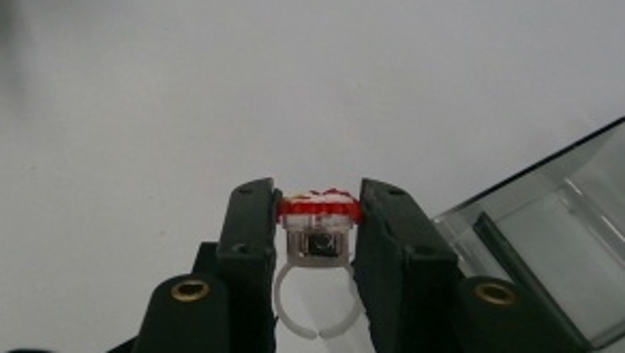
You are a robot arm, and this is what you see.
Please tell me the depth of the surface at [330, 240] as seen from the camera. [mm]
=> Around 89 millimeters
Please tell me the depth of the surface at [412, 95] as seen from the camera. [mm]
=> Around 249 millimeters
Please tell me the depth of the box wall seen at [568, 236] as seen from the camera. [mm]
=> Around 208 millimeters
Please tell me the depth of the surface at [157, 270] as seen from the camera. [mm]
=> Around 215 millimeters
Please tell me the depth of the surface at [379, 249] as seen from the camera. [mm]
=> Around 82 millimeters
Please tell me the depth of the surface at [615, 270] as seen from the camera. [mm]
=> Around 200 millimeters
